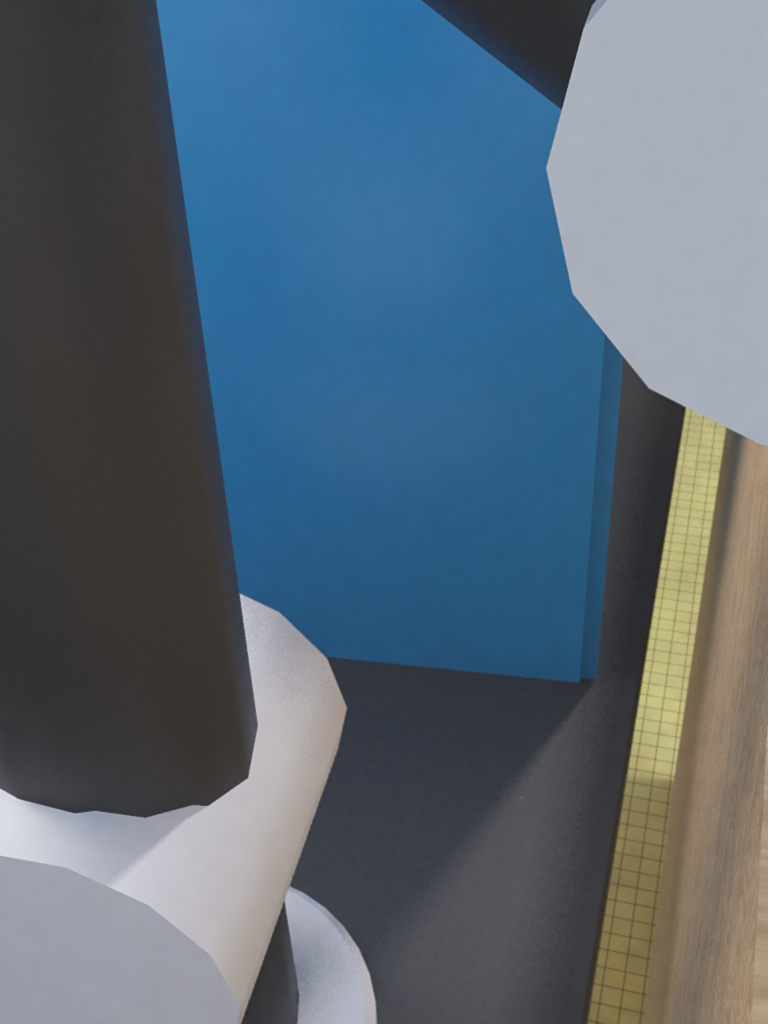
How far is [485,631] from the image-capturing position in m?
0.650

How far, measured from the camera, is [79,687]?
1.033ft

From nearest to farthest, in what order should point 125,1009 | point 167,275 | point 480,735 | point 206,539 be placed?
point 167,275 < point 206,539 < point 125,1009 < point 480,735

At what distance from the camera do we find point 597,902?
556 mm

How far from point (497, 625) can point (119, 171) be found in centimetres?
42.9

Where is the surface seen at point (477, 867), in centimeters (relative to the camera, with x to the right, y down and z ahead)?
(4.2, 16.1, 57.3)

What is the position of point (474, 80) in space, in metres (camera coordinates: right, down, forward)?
(0.034, -0.162, 0.476)

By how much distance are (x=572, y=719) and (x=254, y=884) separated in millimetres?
305

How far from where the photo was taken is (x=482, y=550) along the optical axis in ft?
2.024

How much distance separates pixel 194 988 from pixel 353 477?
0.295 metres

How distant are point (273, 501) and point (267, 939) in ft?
0.904

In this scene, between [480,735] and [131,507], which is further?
[480,735]

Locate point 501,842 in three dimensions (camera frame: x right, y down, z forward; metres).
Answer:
(0.054, 0.152, 0.583)

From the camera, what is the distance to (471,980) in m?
0.529

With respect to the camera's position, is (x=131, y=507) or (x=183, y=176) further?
(x=183, y=176)

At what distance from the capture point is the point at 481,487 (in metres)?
0.593

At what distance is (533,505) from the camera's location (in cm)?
59.4

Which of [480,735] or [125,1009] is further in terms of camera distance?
[480,735]

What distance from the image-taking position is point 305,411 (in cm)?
58.5

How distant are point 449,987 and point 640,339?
1.239ft

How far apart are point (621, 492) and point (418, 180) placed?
1.093 feet

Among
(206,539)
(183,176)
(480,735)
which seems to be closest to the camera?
(206,539)

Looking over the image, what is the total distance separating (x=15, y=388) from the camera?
0.261 metres
